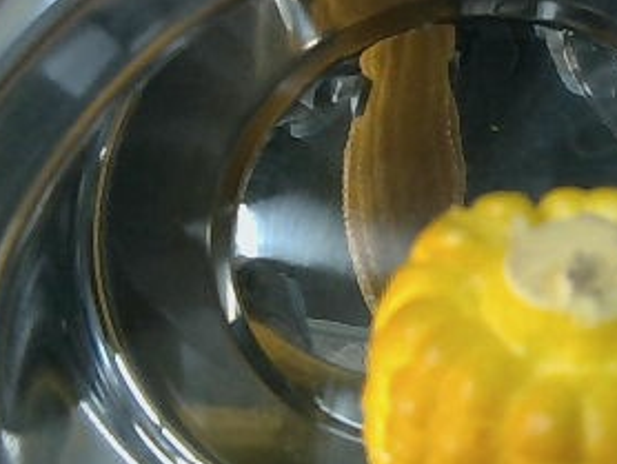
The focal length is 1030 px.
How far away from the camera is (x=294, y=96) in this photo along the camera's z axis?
243 mm

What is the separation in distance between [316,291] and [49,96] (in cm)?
13.1

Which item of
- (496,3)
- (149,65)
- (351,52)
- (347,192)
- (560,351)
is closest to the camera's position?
(560,351)

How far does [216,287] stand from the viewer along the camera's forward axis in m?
0.27

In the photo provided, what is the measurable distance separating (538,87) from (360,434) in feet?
0.34

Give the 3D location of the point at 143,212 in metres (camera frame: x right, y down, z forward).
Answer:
(-0.038, -0.005, 0.252)

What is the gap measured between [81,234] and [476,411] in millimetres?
150

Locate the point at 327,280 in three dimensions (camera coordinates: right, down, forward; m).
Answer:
(0.005, 0.013, 0.275)

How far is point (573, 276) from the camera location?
10.8 centimetres

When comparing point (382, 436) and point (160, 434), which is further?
point (160, 434)

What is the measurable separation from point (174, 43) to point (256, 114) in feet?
0.29

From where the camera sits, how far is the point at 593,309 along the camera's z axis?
106 millimetres

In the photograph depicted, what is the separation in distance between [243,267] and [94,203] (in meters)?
0.04

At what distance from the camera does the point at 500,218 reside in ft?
0.38

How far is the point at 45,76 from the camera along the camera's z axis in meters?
0.15

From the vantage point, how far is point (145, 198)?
0.25 metres

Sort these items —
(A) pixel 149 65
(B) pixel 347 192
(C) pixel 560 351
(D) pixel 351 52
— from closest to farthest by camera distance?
1. (C) pixel 560 351
2. (A) pixel 149 65
3. (D) pixel 351 52
4. (B) pixel 347 192

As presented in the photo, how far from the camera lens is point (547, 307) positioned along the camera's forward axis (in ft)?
0.35

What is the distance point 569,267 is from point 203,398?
0.18m

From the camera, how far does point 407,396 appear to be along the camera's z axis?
0.354ft

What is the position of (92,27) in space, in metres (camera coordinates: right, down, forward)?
(-0.031, -0.029, 0.151)

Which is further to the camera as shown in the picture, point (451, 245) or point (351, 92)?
point (351, 92)

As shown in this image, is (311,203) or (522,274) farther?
(311,203)
